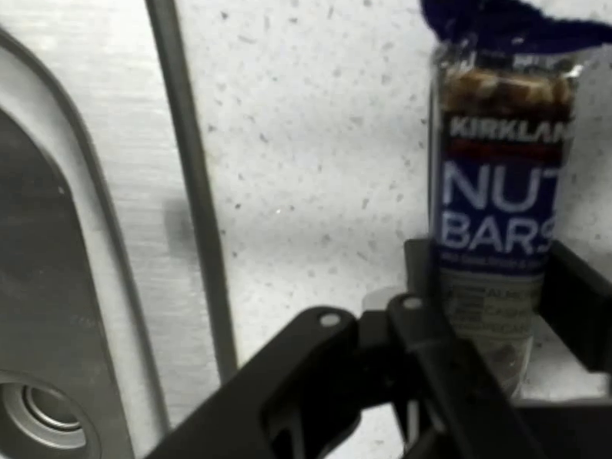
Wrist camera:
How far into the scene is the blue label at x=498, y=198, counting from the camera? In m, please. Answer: It's roughly 0.129 metres from the lens.
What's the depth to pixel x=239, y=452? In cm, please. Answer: Its depth is about 8.7 centimetres.
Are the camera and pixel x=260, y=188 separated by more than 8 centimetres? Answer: Yep
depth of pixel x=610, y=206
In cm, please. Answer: Roughly 15.5 centimetres.
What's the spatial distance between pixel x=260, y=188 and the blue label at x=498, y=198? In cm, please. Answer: I get 7.7 centimetres.
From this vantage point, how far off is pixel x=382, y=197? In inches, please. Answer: The camera is 6.7 inches from pixel x=382, y=197.
